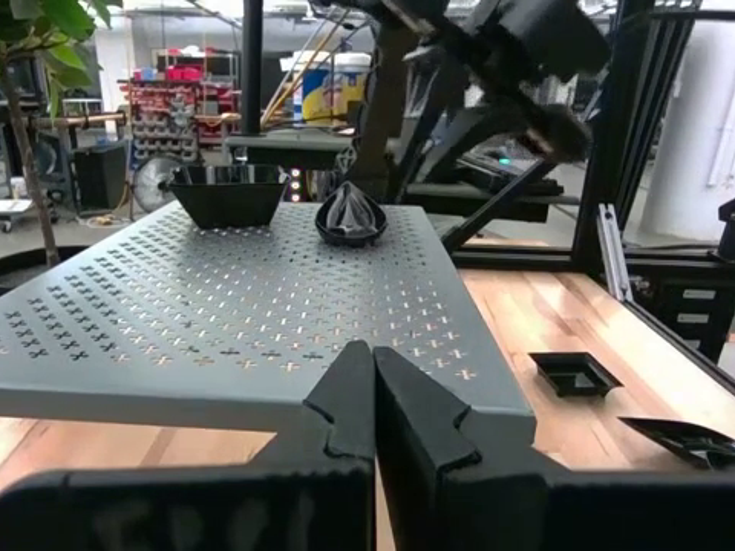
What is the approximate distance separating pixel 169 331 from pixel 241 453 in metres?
0.191

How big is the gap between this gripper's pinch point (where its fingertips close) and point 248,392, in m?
0.056

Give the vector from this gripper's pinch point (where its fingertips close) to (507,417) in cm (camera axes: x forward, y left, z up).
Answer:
(3.2, -3.7, -2.0)

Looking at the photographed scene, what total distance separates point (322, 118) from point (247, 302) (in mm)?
949

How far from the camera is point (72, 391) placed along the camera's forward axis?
0.145 meters

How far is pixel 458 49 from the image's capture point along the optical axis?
1.075 ft

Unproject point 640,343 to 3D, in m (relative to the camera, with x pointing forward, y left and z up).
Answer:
(0.582, -0.308, -0.077)

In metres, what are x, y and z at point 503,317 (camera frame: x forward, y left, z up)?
(0.628, -0.166, -0.052)

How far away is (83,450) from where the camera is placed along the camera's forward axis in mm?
343

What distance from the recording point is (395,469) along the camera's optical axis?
0.082 meters

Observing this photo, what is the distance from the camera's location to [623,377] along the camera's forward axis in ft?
1.690

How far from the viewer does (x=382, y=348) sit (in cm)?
10.4

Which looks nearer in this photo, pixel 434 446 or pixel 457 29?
pixel 434 446

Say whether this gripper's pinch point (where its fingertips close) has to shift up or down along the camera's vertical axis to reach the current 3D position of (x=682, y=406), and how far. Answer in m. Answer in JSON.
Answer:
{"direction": "down", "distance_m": 0.101}

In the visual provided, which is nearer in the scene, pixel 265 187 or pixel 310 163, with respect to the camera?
pixel 265 187

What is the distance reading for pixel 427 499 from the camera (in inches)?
2.61

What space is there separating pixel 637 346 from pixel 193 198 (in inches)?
19.87

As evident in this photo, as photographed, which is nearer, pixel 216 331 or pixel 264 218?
pixel 216 331

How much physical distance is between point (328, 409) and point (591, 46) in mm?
337

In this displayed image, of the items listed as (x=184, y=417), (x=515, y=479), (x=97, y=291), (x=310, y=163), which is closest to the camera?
(x=515, y=479)

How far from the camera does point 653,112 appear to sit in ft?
2.270

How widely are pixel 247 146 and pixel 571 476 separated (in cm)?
95.4

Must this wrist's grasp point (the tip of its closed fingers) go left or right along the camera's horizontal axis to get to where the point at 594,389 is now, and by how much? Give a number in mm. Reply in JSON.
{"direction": "right", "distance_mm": 211}

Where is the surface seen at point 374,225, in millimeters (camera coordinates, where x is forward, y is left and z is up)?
(341, -4, 34)

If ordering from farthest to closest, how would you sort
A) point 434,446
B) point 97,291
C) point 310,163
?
point 310,163
point 97,291
point 434,446

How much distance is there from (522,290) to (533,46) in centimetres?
43.4

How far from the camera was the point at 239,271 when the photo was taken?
0.255 metres
